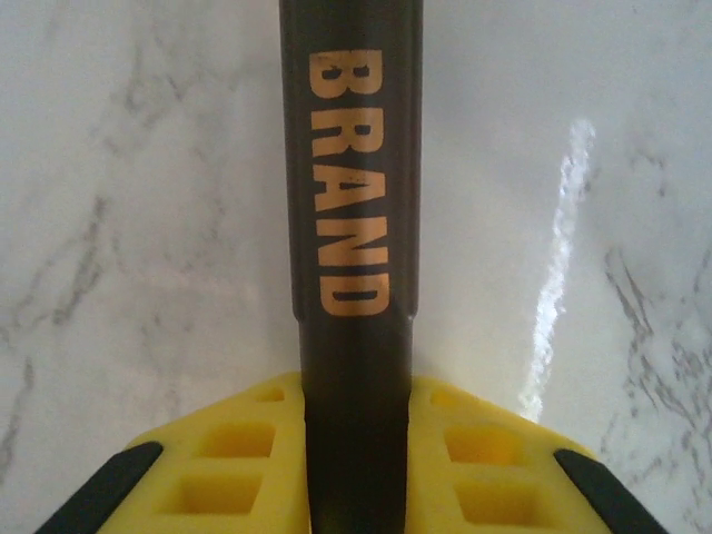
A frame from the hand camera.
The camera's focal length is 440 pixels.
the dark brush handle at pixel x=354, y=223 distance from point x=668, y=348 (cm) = 8
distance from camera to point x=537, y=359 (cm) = 9
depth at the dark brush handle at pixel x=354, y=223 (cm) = 7
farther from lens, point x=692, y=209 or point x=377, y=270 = point x=692, y=209
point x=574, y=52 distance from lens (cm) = 9
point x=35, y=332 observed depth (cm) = 9
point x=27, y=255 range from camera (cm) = 9
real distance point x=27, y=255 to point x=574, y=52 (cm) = 12
